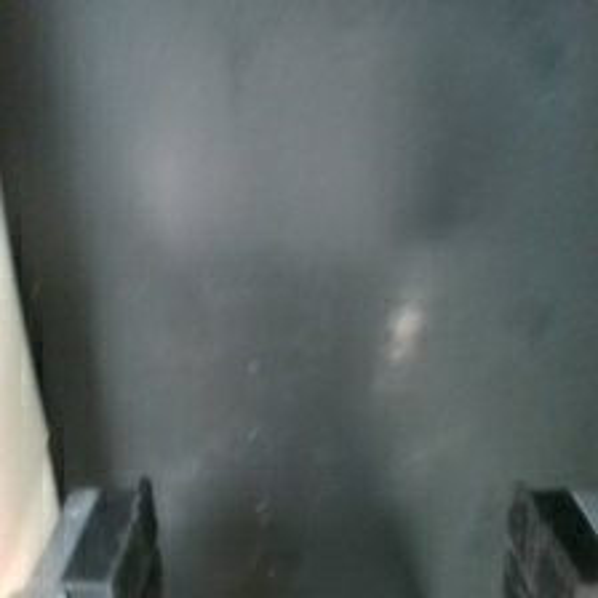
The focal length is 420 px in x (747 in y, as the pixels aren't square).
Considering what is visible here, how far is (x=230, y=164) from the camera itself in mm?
92

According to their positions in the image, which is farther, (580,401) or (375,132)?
(580,401)

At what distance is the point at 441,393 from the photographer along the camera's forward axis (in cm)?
11.4

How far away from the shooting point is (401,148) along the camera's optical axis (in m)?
0.094

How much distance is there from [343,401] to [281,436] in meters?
0.017

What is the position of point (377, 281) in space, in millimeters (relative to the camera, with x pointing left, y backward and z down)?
(-18, -103, -2)

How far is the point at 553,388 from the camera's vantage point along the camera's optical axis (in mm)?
116

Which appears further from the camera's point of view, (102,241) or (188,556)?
(188,556)

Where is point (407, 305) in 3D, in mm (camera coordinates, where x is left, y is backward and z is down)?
(-26, -105, 2)

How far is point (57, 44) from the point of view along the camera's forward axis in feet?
0.271

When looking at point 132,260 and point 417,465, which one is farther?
point 417,465

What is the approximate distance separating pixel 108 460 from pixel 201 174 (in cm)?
5.3

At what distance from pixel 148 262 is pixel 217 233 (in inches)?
0.65

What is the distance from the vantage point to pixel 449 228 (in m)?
0.100

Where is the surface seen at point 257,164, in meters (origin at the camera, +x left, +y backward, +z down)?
(0.010, -0.092, -0.016)

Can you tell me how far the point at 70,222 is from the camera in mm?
93

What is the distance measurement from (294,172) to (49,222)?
2.13 inches

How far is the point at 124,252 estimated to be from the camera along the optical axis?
3.77 inches

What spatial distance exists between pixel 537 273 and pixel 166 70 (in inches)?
3.59

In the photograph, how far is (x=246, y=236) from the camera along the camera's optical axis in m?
0.097

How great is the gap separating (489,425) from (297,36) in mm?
80
